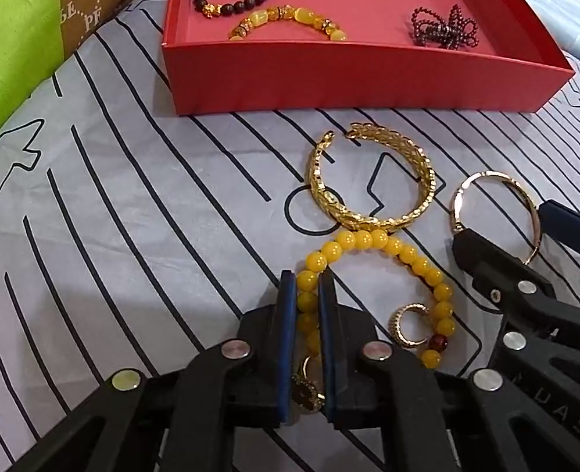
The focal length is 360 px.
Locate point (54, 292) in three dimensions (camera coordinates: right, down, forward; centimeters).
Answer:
(-9.0, 2.4, 11.5)

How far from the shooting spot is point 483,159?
17.6 centimetres

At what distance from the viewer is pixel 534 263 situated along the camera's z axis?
150 millimetres

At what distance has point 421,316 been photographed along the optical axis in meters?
0.133

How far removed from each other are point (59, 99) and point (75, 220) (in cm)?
7.7

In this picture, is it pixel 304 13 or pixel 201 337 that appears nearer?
pixel 201 337

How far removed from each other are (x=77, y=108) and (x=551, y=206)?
0.820 feet

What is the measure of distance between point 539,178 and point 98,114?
25.0cm

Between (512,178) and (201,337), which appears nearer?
(201,337)

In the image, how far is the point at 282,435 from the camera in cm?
10.9

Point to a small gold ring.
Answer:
(407, 325)

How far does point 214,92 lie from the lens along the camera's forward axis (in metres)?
0.150

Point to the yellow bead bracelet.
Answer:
[375,269]

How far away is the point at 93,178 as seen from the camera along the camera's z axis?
138mm

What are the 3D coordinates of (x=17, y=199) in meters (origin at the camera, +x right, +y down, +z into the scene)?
(-0.122, -0.011, 0.125)

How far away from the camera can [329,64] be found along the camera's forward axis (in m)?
0.142

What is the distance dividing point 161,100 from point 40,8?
3.84 inches

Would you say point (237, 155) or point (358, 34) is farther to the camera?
point (358, 34)

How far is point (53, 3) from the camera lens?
13.9 centimetres
